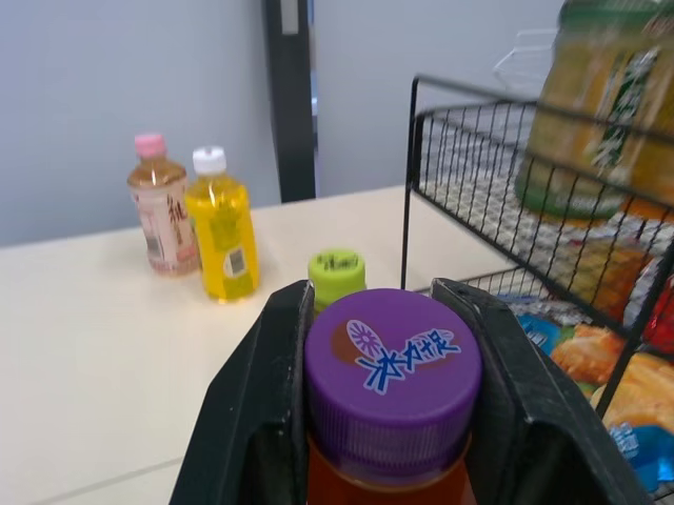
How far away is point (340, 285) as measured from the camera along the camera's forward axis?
217mm

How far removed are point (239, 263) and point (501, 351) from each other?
367 mm

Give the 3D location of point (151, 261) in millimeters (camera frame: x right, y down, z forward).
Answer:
(-213, 10, 469)

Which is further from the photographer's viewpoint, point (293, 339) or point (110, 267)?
point (110, 267)

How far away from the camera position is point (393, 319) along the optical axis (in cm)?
7.6

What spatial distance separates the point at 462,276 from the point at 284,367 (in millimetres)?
421

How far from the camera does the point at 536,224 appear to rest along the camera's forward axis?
250 mm

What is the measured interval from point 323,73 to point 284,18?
11.8 cm

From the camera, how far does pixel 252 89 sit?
2.284ft

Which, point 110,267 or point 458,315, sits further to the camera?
point 110,267

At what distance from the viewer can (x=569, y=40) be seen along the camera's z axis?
0.664 feet

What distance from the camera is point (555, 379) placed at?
6.0cm

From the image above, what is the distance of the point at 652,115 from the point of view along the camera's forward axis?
0.208m

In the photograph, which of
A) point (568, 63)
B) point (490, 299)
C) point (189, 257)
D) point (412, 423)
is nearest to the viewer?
point (412, 423)

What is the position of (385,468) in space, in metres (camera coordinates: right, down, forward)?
(0.007, 0.033, 0.064)

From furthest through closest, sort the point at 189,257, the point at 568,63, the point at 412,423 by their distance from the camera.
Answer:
the point at 189,257, the point at 568,63, the point at 412,423

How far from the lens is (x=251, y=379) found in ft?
0.202

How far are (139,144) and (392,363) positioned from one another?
1.390 ft

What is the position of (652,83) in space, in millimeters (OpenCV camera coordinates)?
(150, -81, 196)

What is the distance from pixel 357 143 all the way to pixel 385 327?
76.6 cm

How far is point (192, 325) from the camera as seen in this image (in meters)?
0.404

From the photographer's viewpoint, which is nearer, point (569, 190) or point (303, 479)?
point (303, 479)

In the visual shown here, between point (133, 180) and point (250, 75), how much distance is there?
1.136 ft
